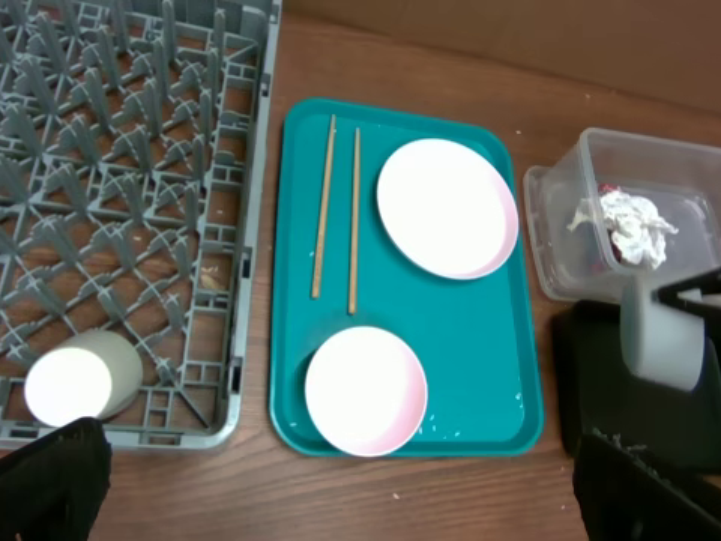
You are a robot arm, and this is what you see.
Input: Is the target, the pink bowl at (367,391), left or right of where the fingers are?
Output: Right, judging by the image.
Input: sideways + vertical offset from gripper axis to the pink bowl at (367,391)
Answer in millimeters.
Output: It's 23 mm to the right and 245 mm down.
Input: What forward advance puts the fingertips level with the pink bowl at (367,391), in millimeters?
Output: About 309 mm.
